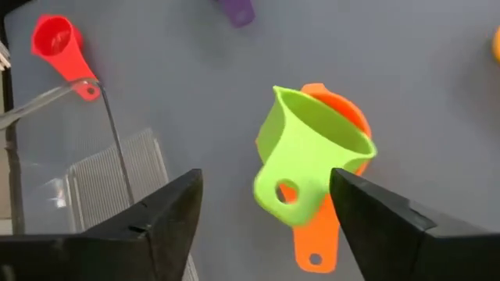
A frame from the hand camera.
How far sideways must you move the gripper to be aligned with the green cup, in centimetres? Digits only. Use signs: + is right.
+1.9
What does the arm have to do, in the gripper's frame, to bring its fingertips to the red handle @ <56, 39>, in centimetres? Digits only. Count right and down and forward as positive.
-28.2, -6.6, +28.6
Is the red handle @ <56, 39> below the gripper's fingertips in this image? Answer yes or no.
No.
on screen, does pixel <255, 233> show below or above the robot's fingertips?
Below.
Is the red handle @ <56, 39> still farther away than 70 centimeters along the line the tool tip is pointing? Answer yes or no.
No.
